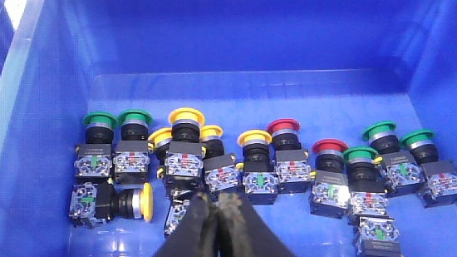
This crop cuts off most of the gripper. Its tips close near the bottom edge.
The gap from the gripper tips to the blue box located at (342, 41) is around 43.3 cm.
